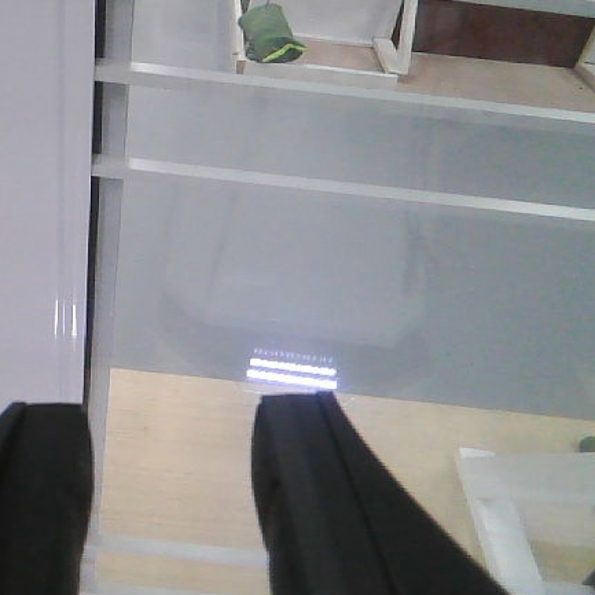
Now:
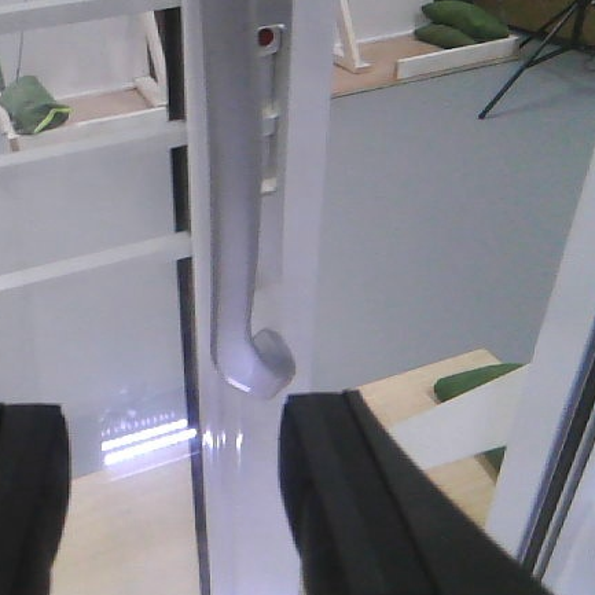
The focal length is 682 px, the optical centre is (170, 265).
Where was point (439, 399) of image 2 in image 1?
[579, 449]
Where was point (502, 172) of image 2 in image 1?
out of view
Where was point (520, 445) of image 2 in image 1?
out of view
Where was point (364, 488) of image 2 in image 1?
on the gripper
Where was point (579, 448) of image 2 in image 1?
out of view
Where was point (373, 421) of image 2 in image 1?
on the gripper
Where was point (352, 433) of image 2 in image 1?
on the gripper
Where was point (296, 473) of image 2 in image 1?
on the gripper
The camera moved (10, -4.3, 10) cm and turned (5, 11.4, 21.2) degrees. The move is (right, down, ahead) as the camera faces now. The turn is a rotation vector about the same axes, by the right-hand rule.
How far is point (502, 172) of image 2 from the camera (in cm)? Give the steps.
Match in image 1: out of view, so can't triangulate
Depth: about 220.9 cm
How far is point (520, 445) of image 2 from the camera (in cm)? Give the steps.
Match in image 1: out of view, so can't triangulate
Depth: about 70.0 cm
